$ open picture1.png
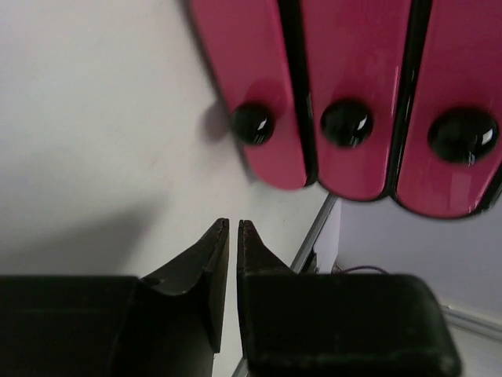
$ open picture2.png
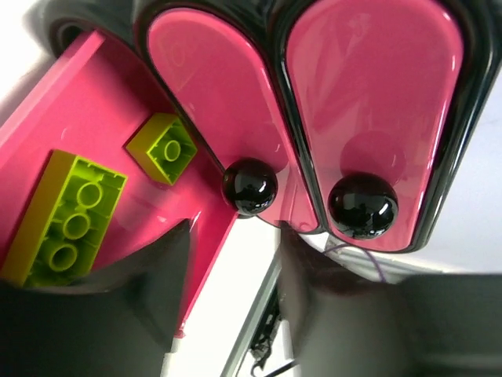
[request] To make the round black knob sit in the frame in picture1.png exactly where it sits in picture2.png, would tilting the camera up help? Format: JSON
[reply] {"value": "yes"}
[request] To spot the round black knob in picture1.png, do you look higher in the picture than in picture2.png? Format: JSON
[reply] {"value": "yes"}
